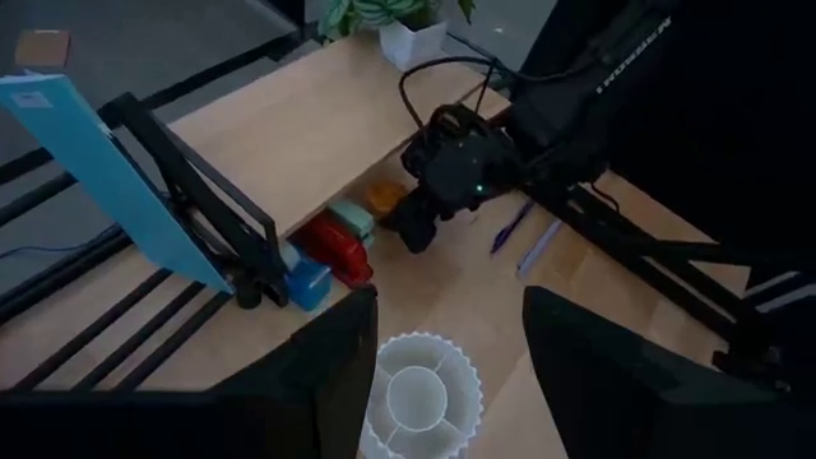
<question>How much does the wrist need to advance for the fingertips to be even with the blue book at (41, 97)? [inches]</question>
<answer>8.4 in</answer>
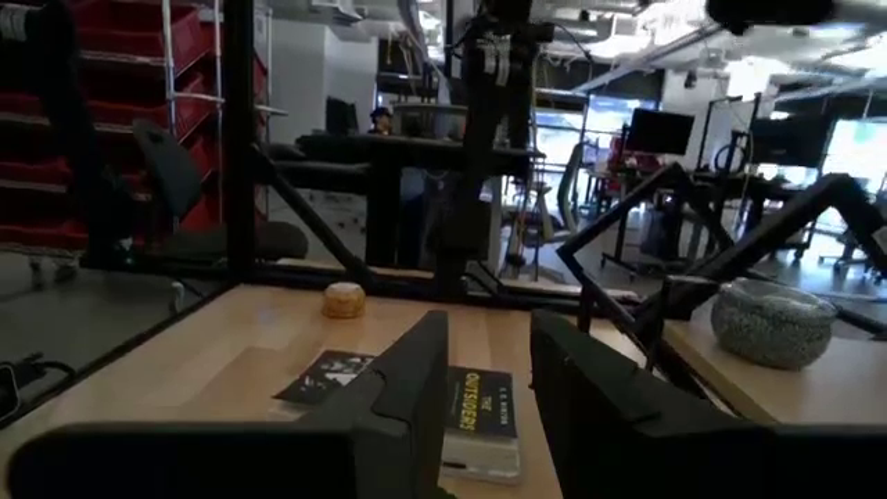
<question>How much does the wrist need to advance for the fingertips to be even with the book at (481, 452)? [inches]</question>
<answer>7.5 in</answer>
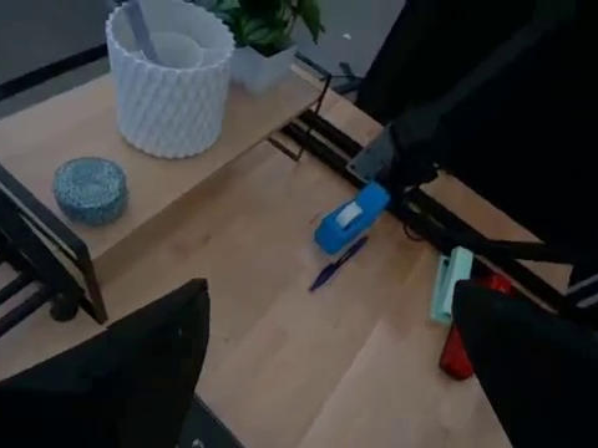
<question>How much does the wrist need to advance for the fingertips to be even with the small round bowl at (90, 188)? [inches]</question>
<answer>10.0 in</answer>
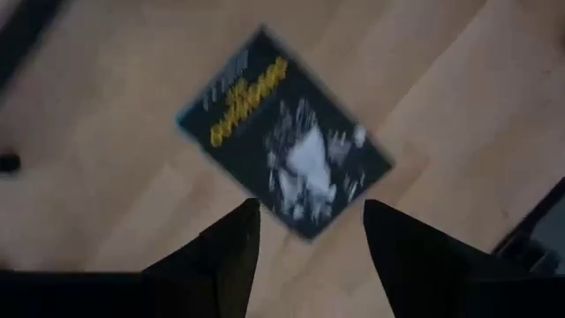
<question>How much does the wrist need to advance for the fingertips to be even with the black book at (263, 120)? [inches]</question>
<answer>8.4 in</answer>
